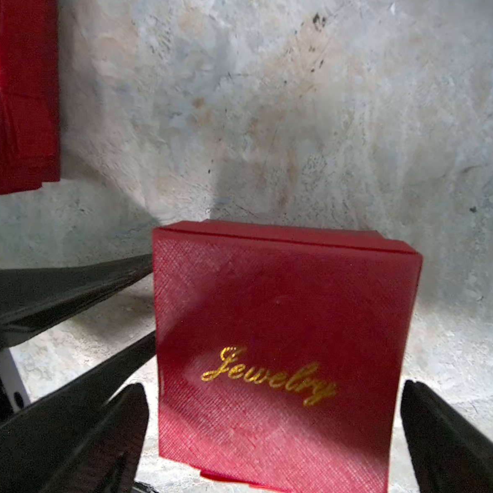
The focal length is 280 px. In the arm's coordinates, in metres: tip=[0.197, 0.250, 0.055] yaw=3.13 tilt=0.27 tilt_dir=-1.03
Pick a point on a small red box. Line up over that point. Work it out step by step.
Small red box: pixel (281, 338)
Spot straight below the gripper: (270, 400)
Error right in the picture ~ 0.004 m
Error up in the picture ~ 0.023 m
Picture right, in the arm's axes = (cos(yaw), sin(yaw)) = (cos(3.13), sin(3.13)) = (-1.000, 0.012)
Picture up, in the arm's axes = (-sin(yaw), cos(yaw)) = (-0.012, -1.000)
Move = error right * picture right + error up * picture up = 0.004 * (-1.000, 0.012) + 0.023 * (-0.012, -1.000) = (-0.004, -0.023) m
Target = tip + move = (0.197, 0.250) + (-0.004, -0.023) = (0.193, 0.227) m
Length of the move = sqrt((-0.004)**2 + (-0.023)**2) = 0.023 m
Lined up already (within 0.02 m)? 0.023 >= 0.02, so no
